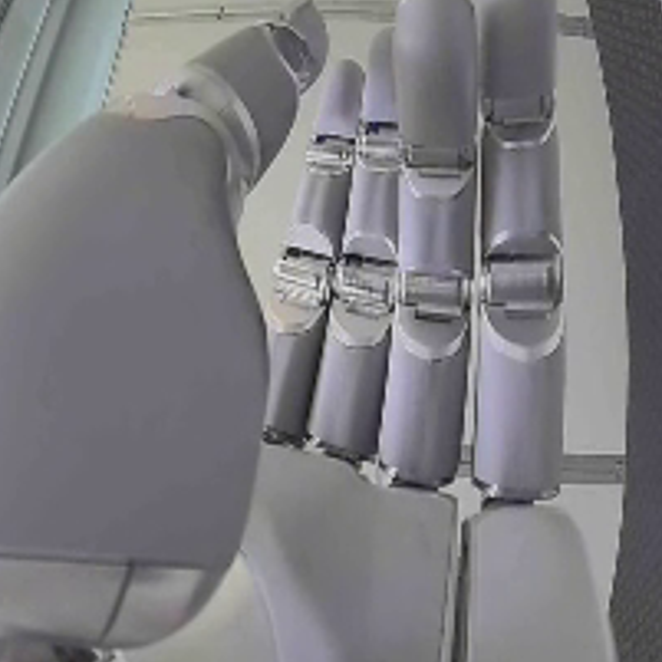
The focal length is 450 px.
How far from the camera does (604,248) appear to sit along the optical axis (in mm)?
924

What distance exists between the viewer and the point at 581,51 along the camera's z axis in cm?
90.5

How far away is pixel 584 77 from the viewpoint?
0.908m

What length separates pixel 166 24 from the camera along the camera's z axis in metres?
1.125

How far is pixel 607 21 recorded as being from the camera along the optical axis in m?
0.353

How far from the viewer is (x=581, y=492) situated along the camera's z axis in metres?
0.915

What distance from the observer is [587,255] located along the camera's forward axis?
945 millimetres
